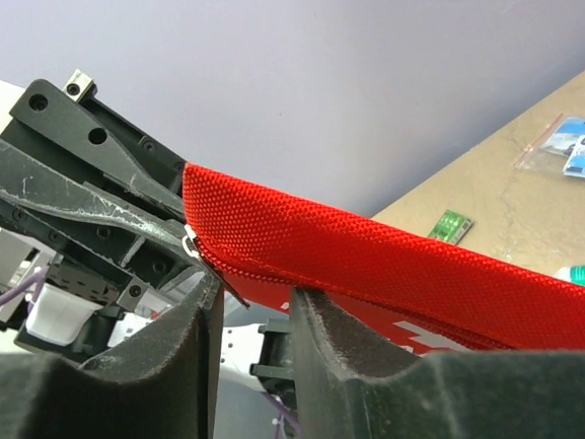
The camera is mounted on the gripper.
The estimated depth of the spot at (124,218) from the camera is 15.5 centimeters.
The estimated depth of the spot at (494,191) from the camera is 58.1 centimeters.
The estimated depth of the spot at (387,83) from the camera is 61.5 centimeters.
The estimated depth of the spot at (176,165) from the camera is 21.6 centimeters.
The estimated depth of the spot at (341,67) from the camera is 59.6 centimeters.
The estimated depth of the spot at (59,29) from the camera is 53.5 centimeters.
